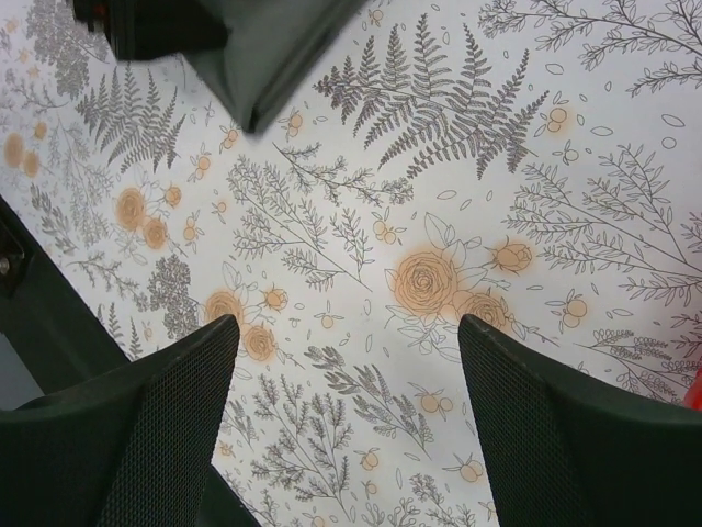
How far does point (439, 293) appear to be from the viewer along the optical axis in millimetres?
274

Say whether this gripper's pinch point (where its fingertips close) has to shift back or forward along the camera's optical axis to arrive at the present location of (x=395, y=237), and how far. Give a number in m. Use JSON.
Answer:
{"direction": "forward", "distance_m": 0.137}

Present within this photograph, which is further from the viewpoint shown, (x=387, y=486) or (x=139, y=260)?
(x=139, y=260)

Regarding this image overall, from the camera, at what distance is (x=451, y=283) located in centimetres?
27.1

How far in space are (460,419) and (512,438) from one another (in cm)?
18.0

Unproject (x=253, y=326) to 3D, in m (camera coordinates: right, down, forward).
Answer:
(-0.077, 0.046, 0.339)

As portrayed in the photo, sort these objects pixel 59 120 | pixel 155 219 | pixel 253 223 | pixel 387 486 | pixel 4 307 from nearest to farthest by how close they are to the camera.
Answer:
pixel 387 486
pixel 253 223
pixel 155 219
pixel 59 120
pixel 4 307

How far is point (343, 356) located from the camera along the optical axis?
0.998 ft

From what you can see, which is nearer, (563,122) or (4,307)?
(563,122)

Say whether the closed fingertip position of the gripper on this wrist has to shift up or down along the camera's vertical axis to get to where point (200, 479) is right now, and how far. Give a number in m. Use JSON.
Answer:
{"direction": "down", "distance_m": 0.036}

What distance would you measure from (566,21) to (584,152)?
7.5cm

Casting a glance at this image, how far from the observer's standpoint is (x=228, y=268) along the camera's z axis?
13.76 inches

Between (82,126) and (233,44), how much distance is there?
20.5 cm

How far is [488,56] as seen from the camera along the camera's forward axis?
0.259m

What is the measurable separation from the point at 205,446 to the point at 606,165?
237mm

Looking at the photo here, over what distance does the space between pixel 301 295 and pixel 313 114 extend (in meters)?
0.133

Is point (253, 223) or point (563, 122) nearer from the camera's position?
point (563, 122)

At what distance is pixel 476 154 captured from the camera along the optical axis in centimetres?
26.3

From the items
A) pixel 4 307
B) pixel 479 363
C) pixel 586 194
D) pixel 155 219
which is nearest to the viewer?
pixel 479 363

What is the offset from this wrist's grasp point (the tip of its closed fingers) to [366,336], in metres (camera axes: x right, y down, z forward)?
(0.012, 0.028, 0.147)

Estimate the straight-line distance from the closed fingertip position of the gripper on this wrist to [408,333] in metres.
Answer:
0.142

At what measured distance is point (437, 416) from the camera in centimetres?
27.5

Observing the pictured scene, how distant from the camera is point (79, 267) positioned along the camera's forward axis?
0.436 metres

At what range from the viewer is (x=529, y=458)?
9.0cm

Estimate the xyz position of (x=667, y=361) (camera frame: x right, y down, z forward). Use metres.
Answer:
(0.164, 0.048, 0.221)

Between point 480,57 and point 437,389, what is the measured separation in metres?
0.208

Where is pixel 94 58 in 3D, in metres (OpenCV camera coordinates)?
(-0.255, -0.208, 0.423)
